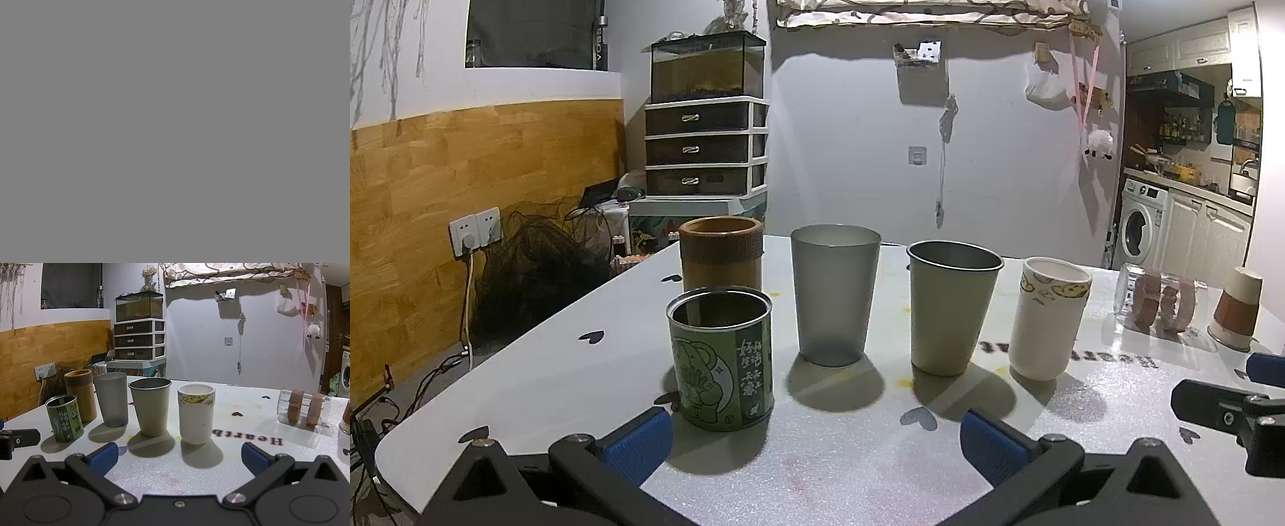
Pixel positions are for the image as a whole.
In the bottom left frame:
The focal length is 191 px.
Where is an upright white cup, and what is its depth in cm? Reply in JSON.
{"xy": [196, 413], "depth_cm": 30.7}
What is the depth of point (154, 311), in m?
1.199
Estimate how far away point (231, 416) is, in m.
0.446
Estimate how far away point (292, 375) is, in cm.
109.0
